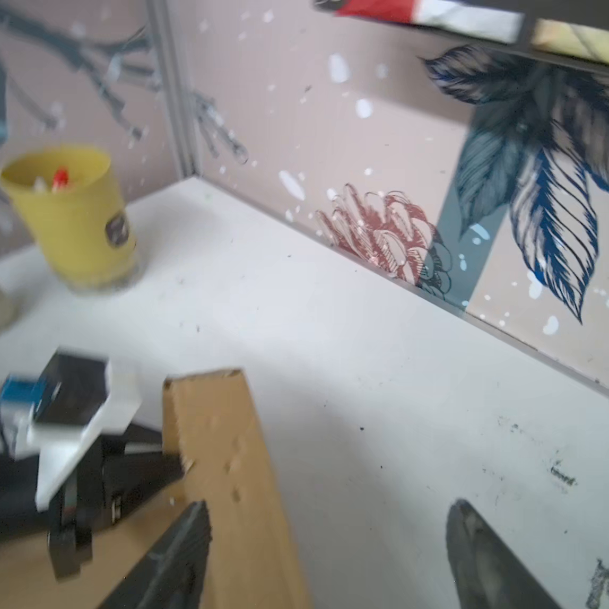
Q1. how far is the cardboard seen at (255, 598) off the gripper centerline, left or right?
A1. Approximately 0.034m to the left.

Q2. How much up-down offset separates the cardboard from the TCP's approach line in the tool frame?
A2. Around 0.101m down, I think.

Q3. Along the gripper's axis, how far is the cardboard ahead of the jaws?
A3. The cardboard is 0.033m ahead.

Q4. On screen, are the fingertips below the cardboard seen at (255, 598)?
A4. No.

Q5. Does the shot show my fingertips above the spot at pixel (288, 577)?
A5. Yes.

